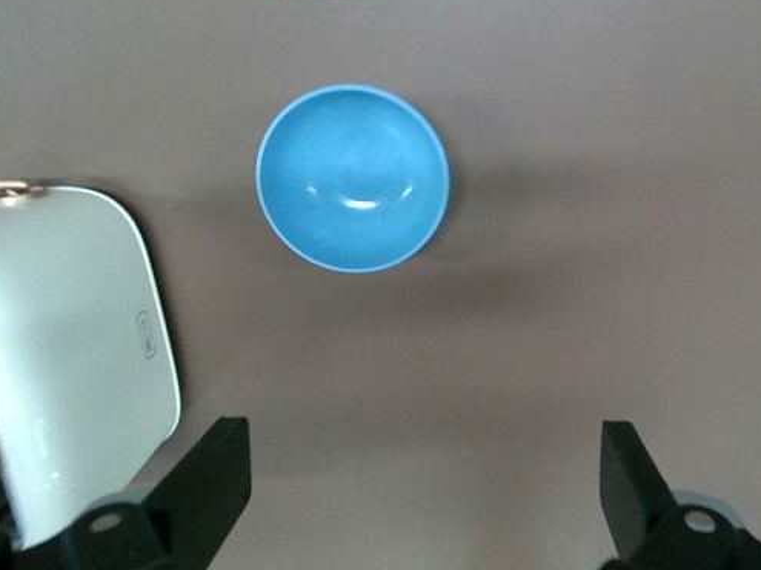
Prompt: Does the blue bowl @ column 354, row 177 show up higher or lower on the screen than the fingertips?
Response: In the shot, the blue bowl @ column 354, row 177 appears higher than the fingertips.

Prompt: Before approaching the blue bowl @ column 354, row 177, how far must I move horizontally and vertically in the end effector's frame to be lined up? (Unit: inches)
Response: Move the gripper 3.0 inches to the left and 2.3 inches up.

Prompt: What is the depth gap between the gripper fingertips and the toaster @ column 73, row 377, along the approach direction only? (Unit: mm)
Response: Around 198 millimeters to go.

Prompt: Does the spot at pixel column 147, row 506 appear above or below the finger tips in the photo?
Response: The spot at pixel column 147, row 506 appears below the finger tips in the photo.

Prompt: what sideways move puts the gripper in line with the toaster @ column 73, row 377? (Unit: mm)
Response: My estimate is 235 millimeters to the left.

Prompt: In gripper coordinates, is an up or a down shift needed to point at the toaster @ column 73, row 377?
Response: In the tool frame, pointing straight at the toaster @ column 73, row 377 requires the gripper to move down.

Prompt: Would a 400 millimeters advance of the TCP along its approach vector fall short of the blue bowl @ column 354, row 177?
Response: No

